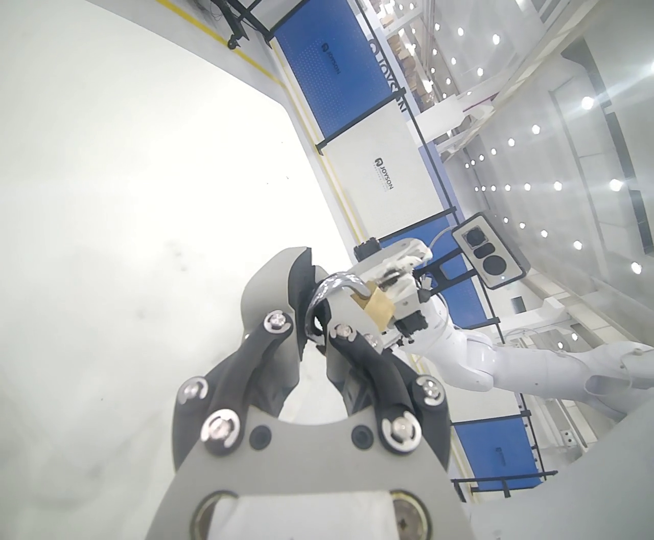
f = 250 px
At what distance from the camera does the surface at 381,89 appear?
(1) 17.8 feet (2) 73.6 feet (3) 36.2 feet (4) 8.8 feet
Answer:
4
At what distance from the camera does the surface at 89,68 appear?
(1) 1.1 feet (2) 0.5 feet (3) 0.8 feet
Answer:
3
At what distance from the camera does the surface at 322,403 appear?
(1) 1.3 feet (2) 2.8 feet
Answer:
1
